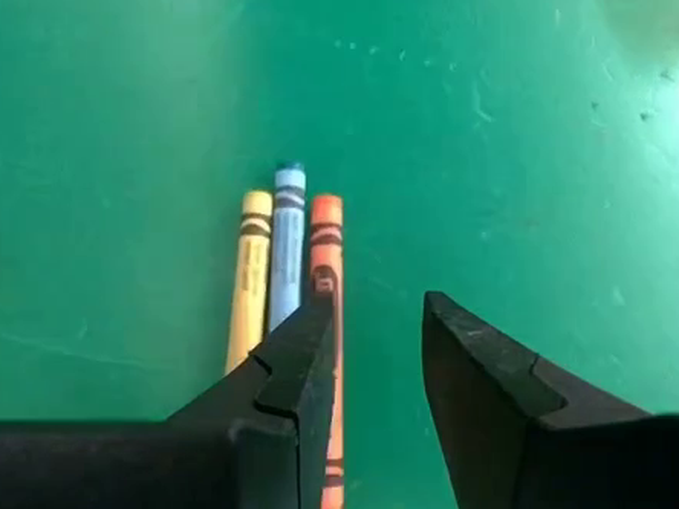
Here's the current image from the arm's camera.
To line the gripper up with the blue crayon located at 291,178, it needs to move 2.5 cm left.
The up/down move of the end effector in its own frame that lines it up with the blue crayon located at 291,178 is 2.2 cm up.
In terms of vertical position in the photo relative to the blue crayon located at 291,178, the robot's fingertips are further down.
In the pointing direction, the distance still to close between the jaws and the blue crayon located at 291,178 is 4.0 cm.
